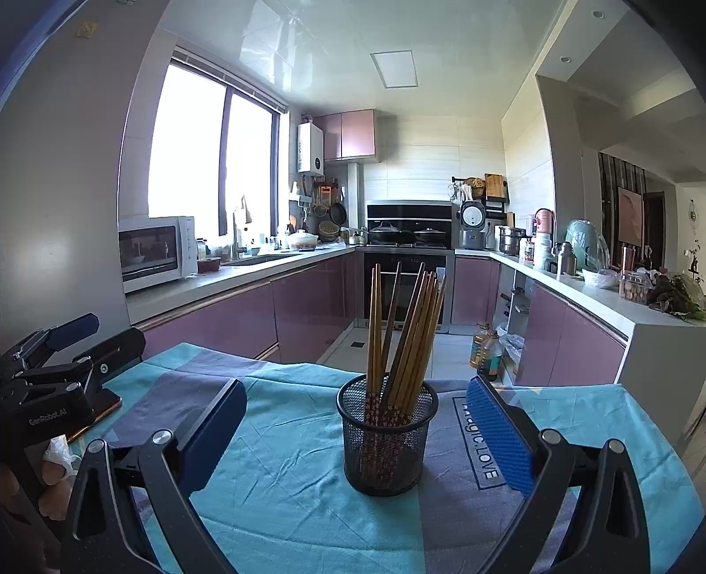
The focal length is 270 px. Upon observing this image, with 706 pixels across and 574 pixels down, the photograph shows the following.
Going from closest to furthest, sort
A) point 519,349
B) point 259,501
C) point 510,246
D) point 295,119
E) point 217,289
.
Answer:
point 259,501
point 217,289
point 519,349
point 510,246
point 295,119

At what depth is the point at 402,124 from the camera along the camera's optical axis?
2451 mm

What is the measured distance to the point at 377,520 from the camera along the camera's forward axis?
17.9cm

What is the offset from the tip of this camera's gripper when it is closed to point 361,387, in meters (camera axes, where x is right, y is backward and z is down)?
(0.005, -0.119, 0.041)

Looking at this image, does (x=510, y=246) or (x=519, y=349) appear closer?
(x=519, y=349)

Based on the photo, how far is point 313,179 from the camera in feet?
8.547

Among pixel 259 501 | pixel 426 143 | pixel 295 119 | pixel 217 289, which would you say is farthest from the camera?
pixel 426 143

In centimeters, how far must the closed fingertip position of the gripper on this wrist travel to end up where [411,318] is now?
14.8

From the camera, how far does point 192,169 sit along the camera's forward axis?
4.390 ft

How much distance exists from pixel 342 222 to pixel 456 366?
1.919m

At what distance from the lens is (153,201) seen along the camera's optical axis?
3.588ft

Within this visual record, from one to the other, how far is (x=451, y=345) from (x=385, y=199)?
164.9 centimetres

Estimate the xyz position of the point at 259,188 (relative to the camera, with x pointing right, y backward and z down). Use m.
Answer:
(-0.835, -2.111, -1.026)

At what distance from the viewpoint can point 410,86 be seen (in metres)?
1.728

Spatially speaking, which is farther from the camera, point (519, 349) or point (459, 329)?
point (459, 329)

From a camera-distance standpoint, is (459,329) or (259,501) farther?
(459,329)

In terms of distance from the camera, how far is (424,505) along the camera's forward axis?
0.191m

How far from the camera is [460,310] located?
2.338m

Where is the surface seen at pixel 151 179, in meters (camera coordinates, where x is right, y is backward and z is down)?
(-1.100, -1.041, -0.681)

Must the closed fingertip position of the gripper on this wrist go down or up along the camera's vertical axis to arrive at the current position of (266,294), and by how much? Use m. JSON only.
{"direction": "up", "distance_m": 0.087}

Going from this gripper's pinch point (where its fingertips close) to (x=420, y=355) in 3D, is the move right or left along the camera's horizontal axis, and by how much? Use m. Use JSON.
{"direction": "right", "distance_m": 0.060}

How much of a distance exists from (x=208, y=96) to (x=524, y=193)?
2585 mm

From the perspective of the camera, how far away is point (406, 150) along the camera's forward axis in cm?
253.1

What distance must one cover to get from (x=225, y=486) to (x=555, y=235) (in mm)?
1920

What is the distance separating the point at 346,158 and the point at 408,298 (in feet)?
5.138

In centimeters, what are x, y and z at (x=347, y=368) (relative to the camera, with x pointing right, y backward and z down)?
(-5.4, -187.2, 44.3)

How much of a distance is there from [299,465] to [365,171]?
9.746 ft
